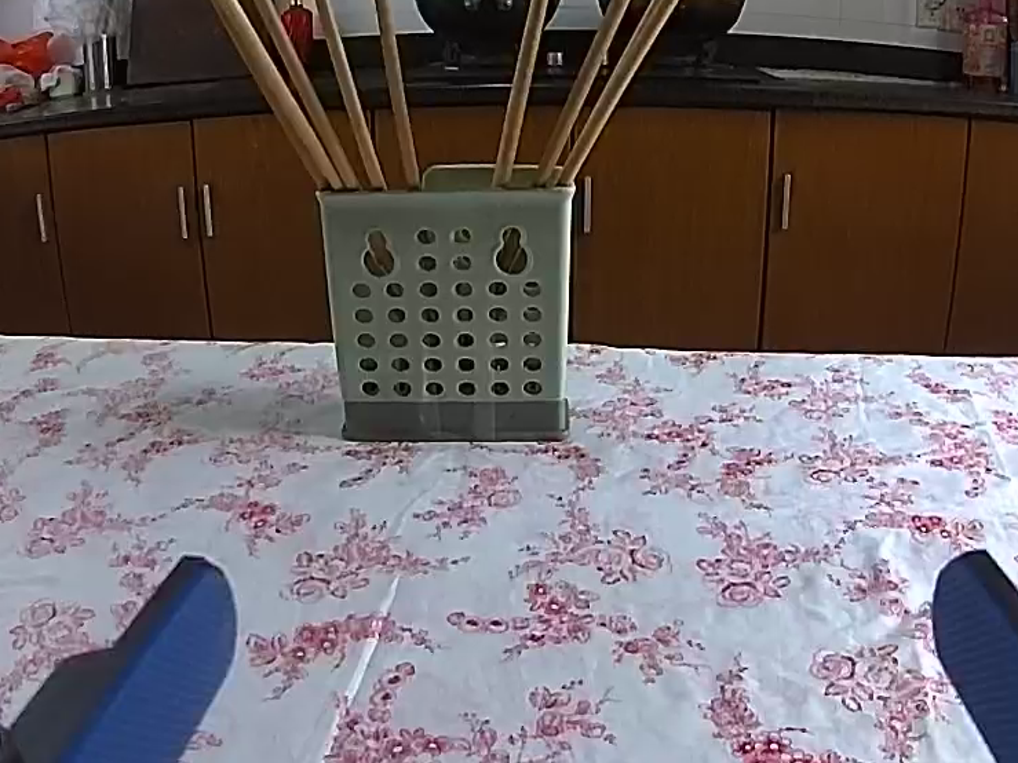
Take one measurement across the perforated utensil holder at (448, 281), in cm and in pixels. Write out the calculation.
Actual size ≈ 12.7 cm
Edges: (331, 302), (568, 302)
Apparent size = 568 - 331 = 237 px
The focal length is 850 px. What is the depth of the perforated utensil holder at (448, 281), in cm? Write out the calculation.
Distance from the camera = focal length × actual size / apparent size = 850 × 12.7 / 237 = 45.5 cm
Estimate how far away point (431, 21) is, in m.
1.700
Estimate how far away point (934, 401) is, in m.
0.529
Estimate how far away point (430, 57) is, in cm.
200.6
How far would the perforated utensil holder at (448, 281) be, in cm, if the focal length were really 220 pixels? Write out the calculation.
Distance from the camera = focal length × actual size / apparent size = 220 × 12.7 / 237 = 11.8 cm
